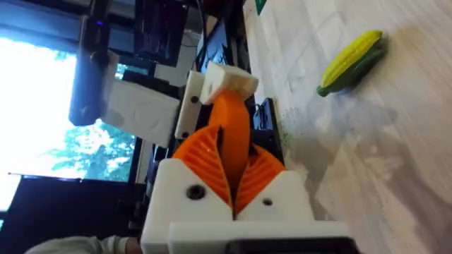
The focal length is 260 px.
For the corn vegetable, the width is 4 cm.
From the viewpoint of this photo, the corn vegetable is 28 cm away.
